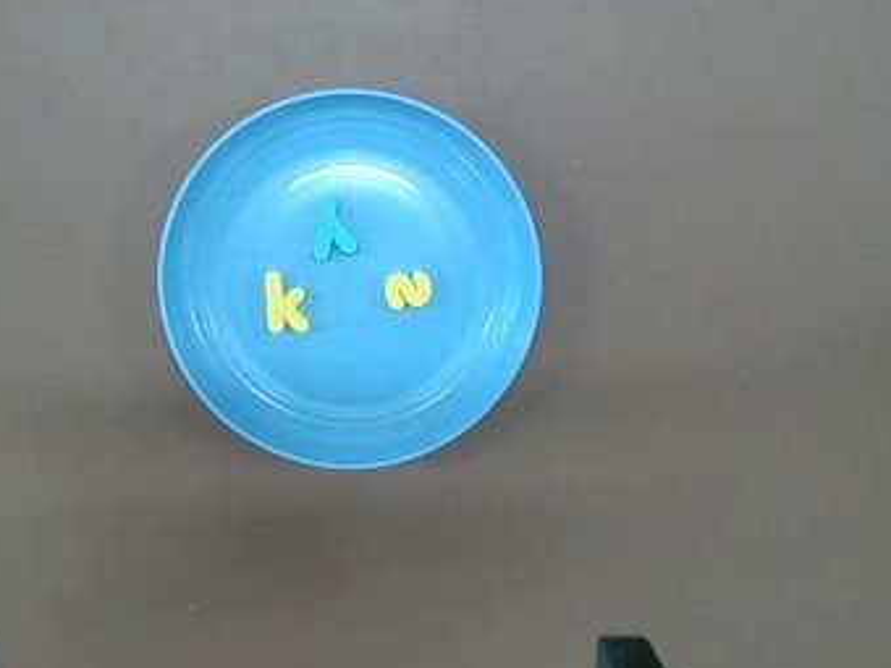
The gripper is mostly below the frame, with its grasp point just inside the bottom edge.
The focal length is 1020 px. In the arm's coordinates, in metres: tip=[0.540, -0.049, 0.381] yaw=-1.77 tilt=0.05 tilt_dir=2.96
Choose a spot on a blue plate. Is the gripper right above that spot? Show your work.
Blue plate: at (347, 252)
Spot straight below the gripper: (345, 296)
Error right in the picture ≈ 0.001 m
Error up in the picture ≈ 0.024 m
Picture right, in the arm's axes = (cos(yaw), sin(yaw)) = (cos(-1.77), sin(-1.77)) = (-0.198, -0.980)
Picture up, in the arm's axes = (-sin(yaw), cos(yaw)) = (0.980, -0.198)
Move = error right × picture right + error up × picture up = 0.001 × (-0.198, -0.980) + 0.024 × (0.980, -0.198) = (0.023, -0.006) m
Goal = tip + move = (0.540, -0.049) + (0.023, -0.006) = (0.563, -0.055) m
Distance to move = √(0.023² + (-0.006)²) = 0.024 m
Lined up (within 0.02 m)? 0.024 ≥ 0.02, so no
